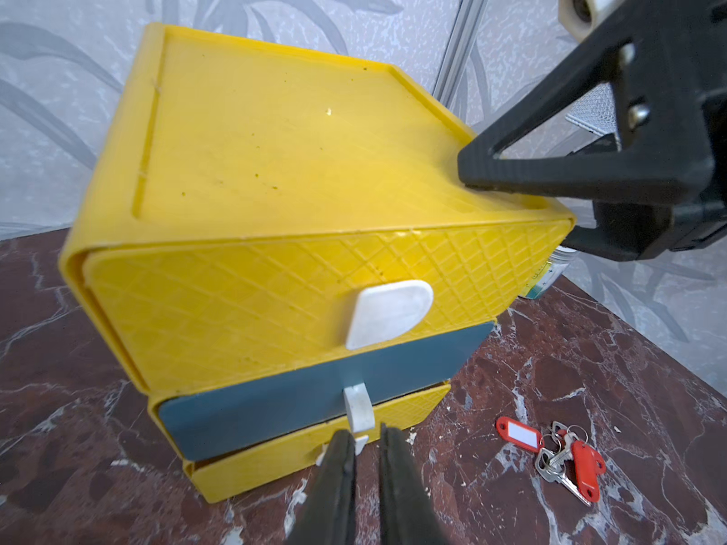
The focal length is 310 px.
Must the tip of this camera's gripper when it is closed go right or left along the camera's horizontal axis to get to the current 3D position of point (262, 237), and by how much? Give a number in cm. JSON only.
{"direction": "left", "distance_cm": 2.8}

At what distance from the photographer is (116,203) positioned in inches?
3.08

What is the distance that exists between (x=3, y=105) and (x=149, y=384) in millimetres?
392

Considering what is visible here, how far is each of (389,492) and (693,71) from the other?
137 millimetres

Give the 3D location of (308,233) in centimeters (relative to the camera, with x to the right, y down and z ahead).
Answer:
(-1.6, -1.0, 8.7)

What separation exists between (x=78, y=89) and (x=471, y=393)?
1.699 feet

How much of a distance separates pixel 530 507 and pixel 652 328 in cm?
43.2

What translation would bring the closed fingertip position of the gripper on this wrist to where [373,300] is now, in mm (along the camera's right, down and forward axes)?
(2, -40, 16)

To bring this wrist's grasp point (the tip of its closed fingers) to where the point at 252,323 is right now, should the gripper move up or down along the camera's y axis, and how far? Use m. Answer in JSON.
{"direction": "up", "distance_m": 0.034}

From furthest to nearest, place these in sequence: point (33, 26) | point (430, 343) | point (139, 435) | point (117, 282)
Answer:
point (33, 26) → point (139, 435) → point (430, 343) → point (117, 282)

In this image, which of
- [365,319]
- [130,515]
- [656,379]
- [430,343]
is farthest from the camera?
[656,379]

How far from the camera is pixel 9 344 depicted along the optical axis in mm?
263

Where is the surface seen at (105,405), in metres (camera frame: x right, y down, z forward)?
(-0.207, 0.100, 0.248)

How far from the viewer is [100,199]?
0.256 feet

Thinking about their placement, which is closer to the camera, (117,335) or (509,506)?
(117,335)

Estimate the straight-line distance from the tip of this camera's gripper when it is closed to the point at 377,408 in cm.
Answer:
11.2

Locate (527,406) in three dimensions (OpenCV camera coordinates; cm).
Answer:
(18.0, 13.7, 33.3)

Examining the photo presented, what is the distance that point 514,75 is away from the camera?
556mm

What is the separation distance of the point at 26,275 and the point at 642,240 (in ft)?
1.652

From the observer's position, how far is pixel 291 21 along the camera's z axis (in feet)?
1.358

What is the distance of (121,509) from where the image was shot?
209mm

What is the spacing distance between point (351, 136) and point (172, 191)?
0.274 ft

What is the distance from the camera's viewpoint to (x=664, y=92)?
0.092 metres

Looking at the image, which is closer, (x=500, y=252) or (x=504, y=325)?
(x=500, y=252)

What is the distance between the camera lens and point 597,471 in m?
0.296

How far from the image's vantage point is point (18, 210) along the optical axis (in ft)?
1.156

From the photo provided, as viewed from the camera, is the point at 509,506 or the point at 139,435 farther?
the point at 509,506
